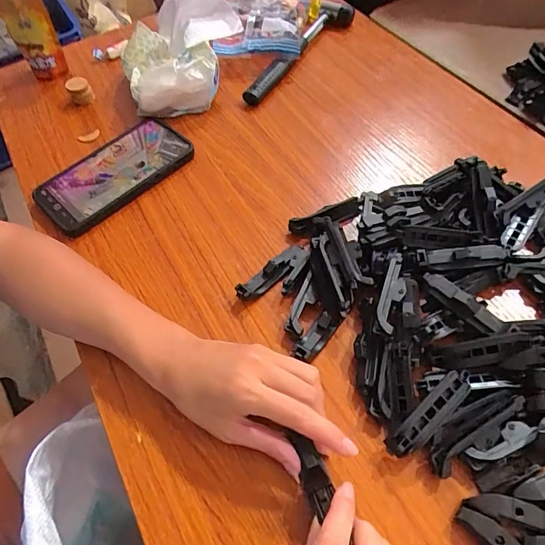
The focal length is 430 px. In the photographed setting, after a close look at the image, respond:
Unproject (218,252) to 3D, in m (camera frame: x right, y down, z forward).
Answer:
(-0.052, -0.019, 0.411)

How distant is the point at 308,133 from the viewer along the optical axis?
0.496 metres

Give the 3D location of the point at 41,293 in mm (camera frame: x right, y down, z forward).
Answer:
(-181, 16, 340)

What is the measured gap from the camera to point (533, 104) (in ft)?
1.550

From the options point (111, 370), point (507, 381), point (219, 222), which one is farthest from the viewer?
point (219, 222)

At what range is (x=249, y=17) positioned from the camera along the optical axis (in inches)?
22.91

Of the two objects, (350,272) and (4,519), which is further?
(4,519)

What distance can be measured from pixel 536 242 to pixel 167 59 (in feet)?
1.397

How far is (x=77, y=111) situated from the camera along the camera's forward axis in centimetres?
54.1

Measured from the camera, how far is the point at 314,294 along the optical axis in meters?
0.363

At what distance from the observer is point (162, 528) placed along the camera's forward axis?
0.934 ft

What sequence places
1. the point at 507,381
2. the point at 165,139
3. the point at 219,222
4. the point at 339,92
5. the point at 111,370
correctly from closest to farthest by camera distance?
the point at 507,381 → the point at 111,370 → the point at 219,222 → the point at 165,139 → the point at 339,92

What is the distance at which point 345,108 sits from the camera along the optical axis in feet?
1.703

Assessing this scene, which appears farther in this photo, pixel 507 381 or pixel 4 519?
pixel 4 519

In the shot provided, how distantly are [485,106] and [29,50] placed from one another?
1.880 feet

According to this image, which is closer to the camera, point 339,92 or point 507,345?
point 507,345

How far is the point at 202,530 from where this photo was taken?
0.927 ft

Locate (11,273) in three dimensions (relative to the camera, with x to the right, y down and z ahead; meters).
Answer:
(-0.206, 0.001, 0.341)

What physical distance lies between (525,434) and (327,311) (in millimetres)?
157

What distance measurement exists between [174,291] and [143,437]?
0.125m

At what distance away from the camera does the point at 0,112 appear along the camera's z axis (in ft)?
1.803

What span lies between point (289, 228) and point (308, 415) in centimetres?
19.5

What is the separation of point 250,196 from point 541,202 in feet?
0.870
